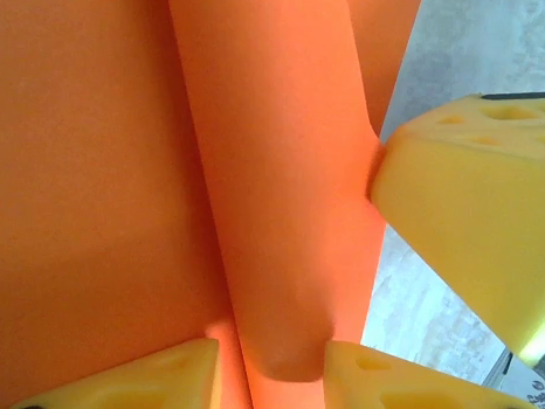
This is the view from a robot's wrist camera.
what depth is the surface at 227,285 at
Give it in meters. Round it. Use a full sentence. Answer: The surface at 227,285 sits 0.09 m from the camera.
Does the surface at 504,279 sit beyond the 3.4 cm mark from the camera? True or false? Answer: true
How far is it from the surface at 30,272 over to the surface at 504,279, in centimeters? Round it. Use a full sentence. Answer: The surface at 30,272 and the surface at 504,279 are 6 cm apart.
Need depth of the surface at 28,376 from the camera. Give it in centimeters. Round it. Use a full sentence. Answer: Measured from the camera, the surface at 28,376 is 6 cm away.
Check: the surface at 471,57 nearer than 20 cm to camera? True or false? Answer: true
